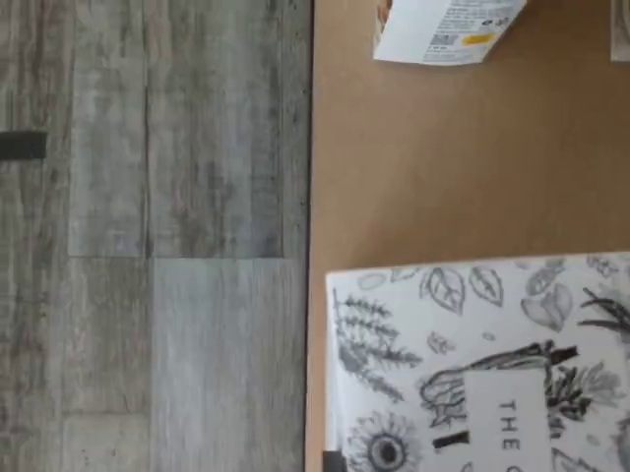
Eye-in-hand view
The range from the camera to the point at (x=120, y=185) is 38 centimetres.
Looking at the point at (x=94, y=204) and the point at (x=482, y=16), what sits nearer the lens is the point at (x=482, y=16).
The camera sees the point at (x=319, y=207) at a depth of 31 centimetres.
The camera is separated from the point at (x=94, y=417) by 37 centimetres.
